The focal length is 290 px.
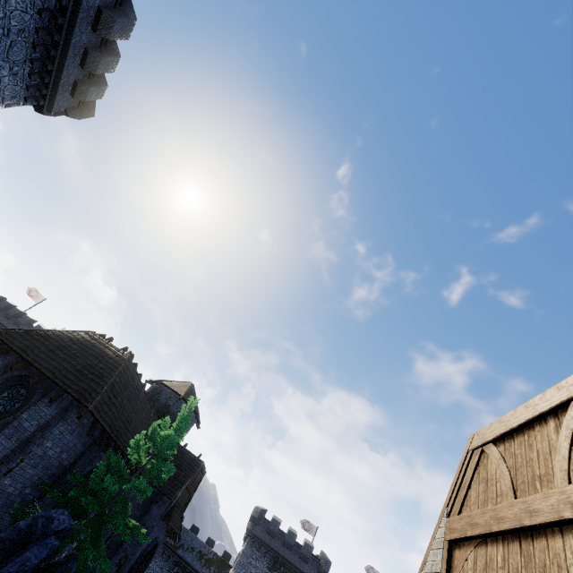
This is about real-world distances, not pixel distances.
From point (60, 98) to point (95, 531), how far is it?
2309cm

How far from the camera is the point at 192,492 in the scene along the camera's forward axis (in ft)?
78.5

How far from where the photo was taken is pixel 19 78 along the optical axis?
15.1 meters

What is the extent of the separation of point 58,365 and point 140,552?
14725mm

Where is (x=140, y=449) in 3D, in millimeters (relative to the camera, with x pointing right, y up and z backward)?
(-7137, -7967, -13969)

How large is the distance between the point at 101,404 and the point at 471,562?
1430 centimetres

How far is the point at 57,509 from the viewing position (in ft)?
34.2

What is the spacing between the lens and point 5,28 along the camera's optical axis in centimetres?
1241

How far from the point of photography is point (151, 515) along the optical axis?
1923cm

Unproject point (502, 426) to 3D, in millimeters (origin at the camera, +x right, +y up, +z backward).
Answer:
(4180, -2709, -5539)

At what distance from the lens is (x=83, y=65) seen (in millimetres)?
15820

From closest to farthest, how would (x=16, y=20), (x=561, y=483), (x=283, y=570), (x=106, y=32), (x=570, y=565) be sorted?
1. (x=570, y=565)
2. (x=561, y=483)
3. (x=16, y=20)
4. (x=106, y=32)
5. (x=283, y=570)

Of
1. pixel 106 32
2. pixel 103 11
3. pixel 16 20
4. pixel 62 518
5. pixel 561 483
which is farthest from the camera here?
pixel 106 32

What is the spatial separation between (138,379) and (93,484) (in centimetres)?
637

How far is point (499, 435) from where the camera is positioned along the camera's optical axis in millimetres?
5527

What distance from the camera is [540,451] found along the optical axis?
456cm

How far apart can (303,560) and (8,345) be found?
43.3 m

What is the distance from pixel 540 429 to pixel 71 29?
22.5 m

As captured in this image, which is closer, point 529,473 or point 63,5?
point 529,473

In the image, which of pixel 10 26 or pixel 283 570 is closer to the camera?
pixel 10 26

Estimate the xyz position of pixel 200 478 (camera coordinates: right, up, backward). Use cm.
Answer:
(-741, -1664, -2483)

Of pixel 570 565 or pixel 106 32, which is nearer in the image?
pixel 570 565

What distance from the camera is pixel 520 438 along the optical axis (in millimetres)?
5094
